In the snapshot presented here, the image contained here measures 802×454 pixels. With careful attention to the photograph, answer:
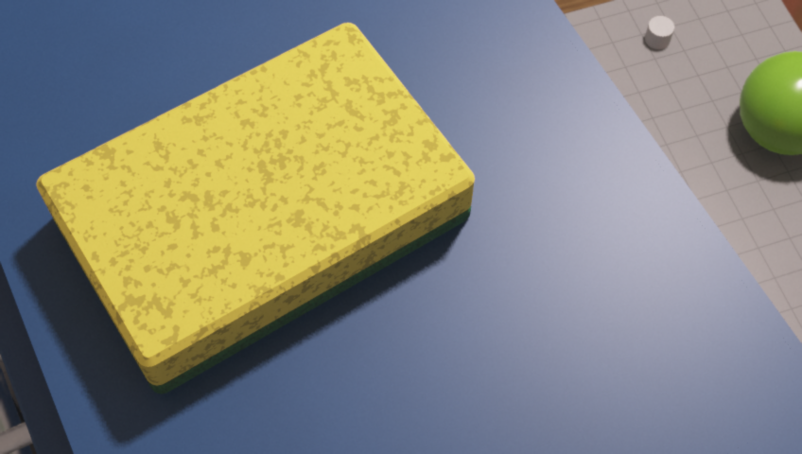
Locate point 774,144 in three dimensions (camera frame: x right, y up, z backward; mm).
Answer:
(255, 57, -799)

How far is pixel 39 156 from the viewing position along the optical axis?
0.386 meters

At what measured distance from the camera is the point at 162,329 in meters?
0.330

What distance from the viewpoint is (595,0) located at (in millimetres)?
1939

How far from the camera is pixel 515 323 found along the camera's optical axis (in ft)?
1.177

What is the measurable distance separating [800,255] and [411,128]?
506 millimetres

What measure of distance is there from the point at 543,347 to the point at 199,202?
113 mm

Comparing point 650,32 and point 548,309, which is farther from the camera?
point 650,32

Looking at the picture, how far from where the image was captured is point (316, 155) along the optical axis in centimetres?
35.9

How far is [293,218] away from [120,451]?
0.276ft

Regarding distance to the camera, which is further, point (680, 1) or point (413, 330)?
point (680, 1)

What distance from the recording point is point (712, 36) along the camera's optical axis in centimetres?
88.0

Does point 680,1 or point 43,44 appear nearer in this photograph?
point 43,44

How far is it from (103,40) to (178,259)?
0.357 ft

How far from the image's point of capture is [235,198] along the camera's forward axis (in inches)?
13.82

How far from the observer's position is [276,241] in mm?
344

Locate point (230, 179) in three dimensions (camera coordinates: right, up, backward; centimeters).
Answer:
(-5.2, 1.4, -35.4)

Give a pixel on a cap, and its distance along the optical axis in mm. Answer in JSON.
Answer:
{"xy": [659, 32], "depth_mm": 861}
